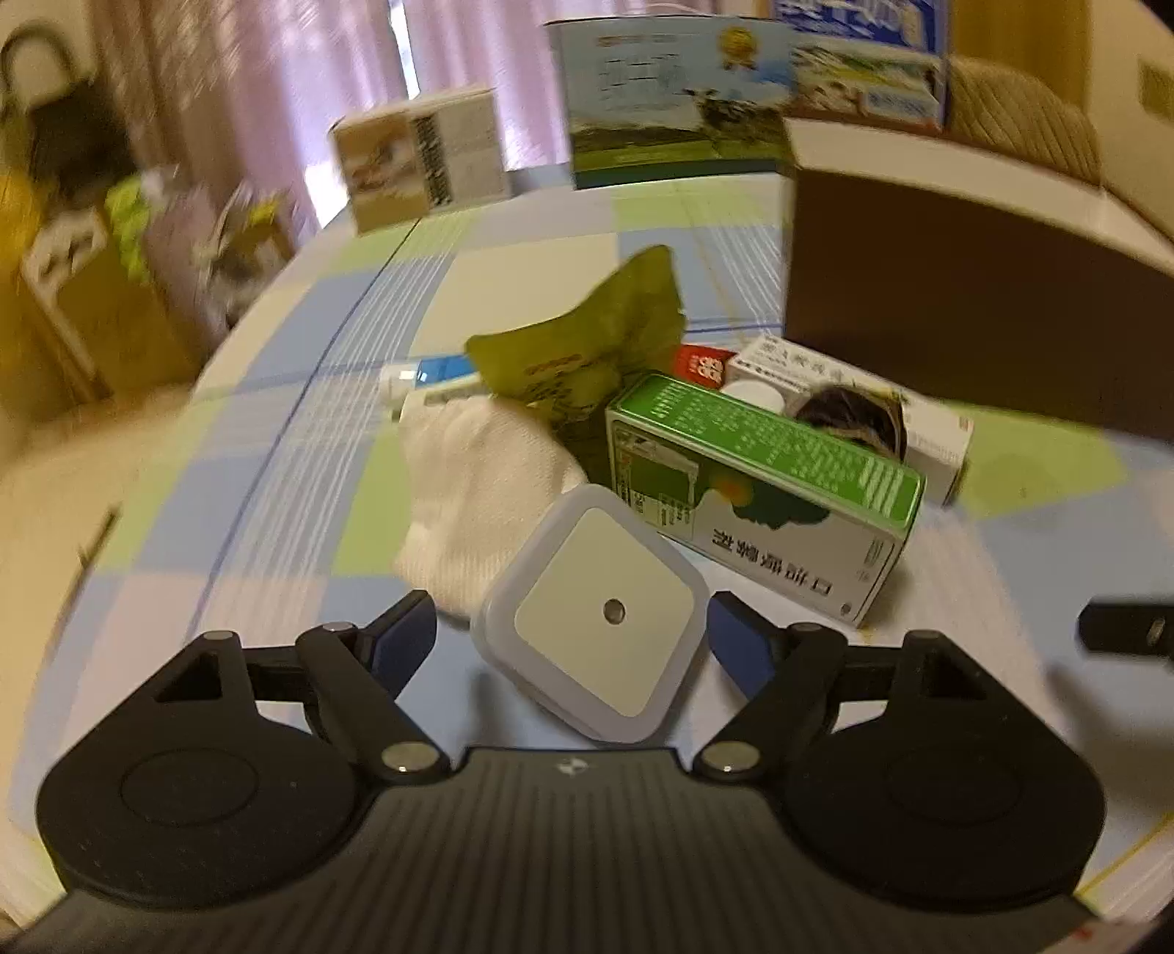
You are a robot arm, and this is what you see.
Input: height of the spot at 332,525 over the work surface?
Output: Its height is 0mm.
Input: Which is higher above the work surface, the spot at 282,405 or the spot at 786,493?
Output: It's the spot at 786,493.
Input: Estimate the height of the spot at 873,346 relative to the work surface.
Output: Its height is 28mm.
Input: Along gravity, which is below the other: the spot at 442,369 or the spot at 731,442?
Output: The spot at 442,369 is lower.
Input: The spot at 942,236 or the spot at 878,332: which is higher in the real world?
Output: The spot at 942,236 is higher.
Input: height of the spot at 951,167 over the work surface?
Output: Its height is 86mm.
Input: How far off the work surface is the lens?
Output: The camera is at 182mm.
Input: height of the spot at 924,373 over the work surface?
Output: Its height is 16mm.
